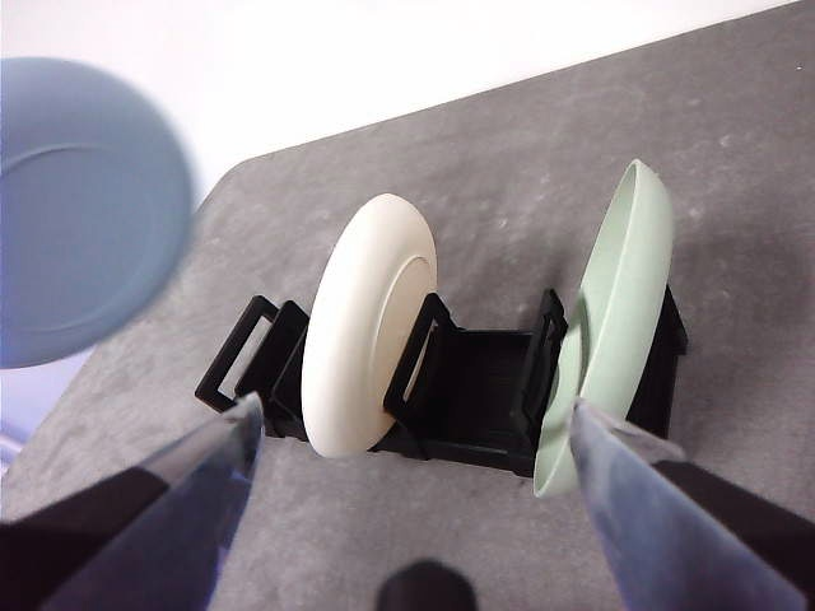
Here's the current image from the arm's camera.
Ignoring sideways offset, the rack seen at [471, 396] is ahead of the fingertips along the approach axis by 29.5 cm.
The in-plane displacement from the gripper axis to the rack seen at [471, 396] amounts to 4.5 cm right and 16.9 cm down.
